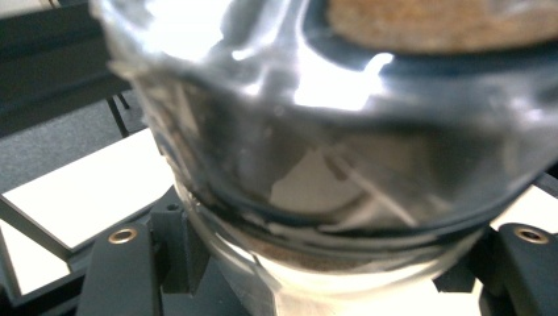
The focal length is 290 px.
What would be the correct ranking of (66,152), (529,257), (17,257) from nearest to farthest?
(529,257), (17,257), (66,152)

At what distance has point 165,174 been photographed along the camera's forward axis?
359mm

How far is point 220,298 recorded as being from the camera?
0.882 feet

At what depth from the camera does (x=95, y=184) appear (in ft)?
1.120

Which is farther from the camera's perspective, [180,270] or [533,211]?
[533,211]

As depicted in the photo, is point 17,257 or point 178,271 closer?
point 178,271

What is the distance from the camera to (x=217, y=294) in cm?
27.1

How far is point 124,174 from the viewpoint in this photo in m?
0.354

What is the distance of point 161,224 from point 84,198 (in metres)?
0.323

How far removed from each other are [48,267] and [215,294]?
0.551 ft

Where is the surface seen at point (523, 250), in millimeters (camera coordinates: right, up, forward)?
(52, -20, 60)

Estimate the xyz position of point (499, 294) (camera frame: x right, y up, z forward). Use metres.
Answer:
(0.050, -0.031, 0.064)

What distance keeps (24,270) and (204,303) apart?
0.180 metres

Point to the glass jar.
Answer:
(342,152)

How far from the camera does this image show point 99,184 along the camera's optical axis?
34.2 cm

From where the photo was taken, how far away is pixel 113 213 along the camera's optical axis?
0.319 metres

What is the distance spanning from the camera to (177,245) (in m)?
0.073
